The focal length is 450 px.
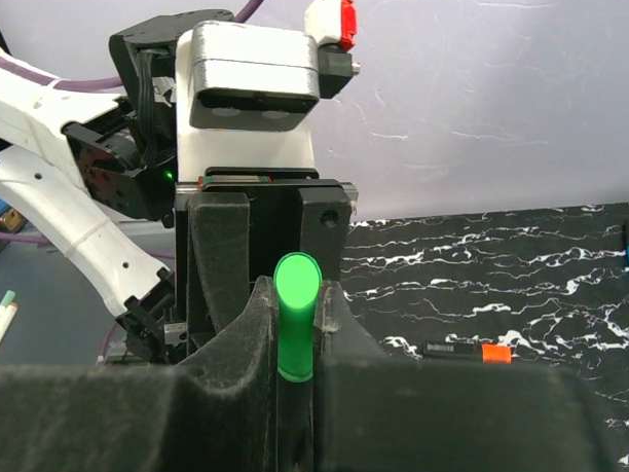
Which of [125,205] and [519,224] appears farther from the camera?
[519,224]

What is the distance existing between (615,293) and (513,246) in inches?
5.98

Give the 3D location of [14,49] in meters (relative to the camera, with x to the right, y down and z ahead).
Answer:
(-0.401, -0.249, 0.602)

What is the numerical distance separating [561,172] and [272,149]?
0.721 meters

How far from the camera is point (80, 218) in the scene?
0.452 meters

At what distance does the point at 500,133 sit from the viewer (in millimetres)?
698

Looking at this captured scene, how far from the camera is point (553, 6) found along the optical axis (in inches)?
22.69

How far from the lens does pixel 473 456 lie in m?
0.030

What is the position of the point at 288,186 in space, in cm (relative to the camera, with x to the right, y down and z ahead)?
(-1.1, -2.0, 18.2)

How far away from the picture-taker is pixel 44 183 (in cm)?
44.2

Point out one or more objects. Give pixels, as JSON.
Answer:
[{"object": "orange-tipped marker", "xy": [469, 351]}]

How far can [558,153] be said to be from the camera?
28.60 inches

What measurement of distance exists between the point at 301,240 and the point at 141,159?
0.148m

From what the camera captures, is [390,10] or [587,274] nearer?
[390,10]

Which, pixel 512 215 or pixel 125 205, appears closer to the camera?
pixel 125 205

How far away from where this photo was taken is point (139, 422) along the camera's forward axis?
32 millimetres

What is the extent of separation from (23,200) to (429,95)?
530mm

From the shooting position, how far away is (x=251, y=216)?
7.24 inches
